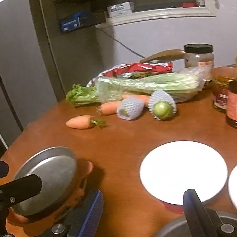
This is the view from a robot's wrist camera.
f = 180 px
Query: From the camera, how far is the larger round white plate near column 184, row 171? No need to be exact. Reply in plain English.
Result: Roughly 228 millimeters.
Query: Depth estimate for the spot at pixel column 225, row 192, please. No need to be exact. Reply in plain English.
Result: Looks like 216 millimeters.
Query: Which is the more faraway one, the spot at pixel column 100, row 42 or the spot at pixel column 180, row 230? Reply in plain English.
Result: The spot at pixel column 100, row 42 sits farther back.
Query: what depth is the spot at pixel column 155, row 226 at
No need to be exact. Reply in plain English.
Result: Depth: 204 millimeters.
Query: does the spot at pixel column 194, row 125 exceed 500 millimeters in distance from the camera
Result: no
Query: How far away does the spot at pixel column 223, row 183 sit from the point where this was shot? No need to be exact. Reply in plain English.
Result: It's roughly 175 millimeters from the lens.
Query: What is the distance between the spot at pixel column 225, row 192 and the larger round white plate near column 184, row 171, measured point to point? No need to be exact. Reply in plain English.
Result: ~75 millimeters
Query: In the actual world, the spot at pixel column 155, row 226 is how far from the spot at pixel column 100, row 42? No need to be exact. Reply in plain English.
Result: Approximately 1469 millimeters.
